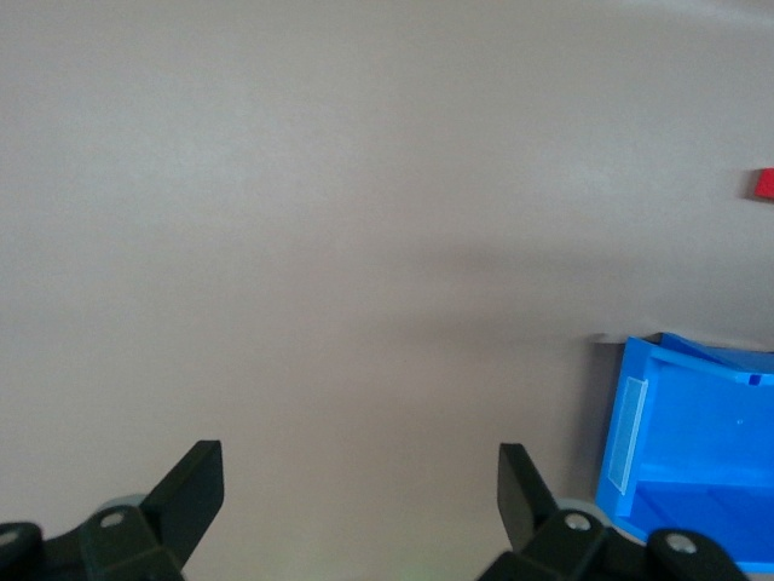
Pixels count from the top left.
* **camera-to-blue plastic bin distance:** 657 millimetres
